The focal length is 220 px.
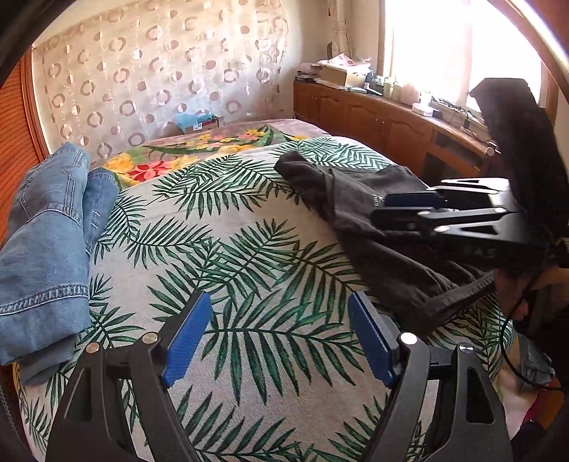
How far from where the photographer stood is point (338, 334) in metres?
0.152

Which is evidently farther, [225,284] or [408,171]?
[408,171]

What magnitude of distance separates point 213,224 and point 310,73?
2135mm

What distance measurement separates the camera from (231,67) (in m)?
1.480

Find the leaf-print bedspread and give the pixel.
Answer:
(249, 249)

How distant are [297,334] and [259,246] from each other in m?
0.095

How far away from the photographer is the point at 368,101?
122.9 cm

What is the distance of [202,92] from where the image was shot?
1.554m

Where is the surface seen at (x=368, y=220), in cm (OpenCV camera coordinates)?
(8.8, -1.9, 20.2)

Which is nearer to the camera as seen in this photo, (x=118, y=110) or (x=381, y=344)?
(x=381, y=344)

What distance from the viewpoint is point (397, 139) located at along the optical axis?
3.841ft

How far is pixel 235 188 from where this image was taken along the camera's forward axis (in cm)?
28.5

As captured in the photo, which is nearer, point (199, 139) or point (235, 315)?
point (235, 315)

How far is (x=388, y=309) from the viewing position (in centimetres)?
16.4

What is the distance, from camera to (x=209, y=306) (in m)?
0.110

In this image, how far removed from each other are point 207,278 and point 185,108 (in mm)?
1998

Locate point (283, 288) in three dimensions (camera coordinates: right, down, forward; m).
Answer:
(0.003, 0.041, 0.181)

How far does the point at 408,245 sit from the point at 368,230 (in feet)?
0.137
